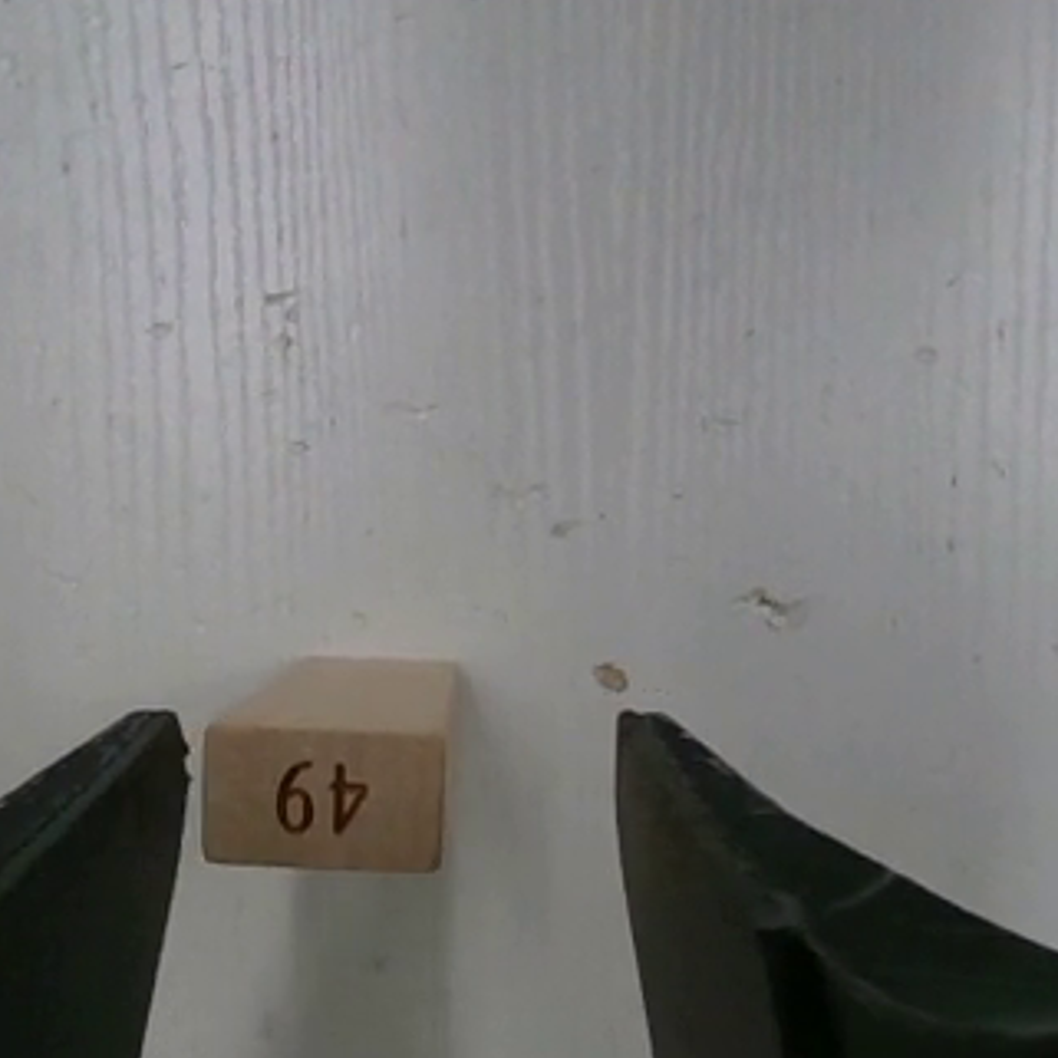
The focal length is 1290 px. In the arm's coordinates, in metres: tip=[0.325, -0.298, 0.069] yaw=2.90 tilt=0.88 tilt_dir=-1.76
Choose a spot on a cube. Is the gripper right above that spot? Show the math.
Cube: pixel (324, 772)
Going straight down, the gripper lands at: (390, 742)
Gap right in the image ~ -0.005 m
Gap up in the image ~ -0.001 m
Image right, in the arm's axes = (cos(yaw), sin(yaw)) = (cos(2.90), sin(2.90)) = (-0.971, 0.239)
Image up, in the arm's axes = (-sin(yaw), cos(yaw)) = (-0.239, -0.971)
Move = gap right * image right + gap up * image up = -0.005 * (-0.971, 0.239) + (-0.001) * (-0.239, -0.971) = (0.005, 0.000) m
Goal = tip + move = (0.325, -0.298) + (0.005, 0.000) = (0.330, -0.298) m
Distance to move = sqrt(0.005**2 + 0.000**2) = 0.005 m
Lined up (within 0.02 m)? 0.005 < 0.02, so yes
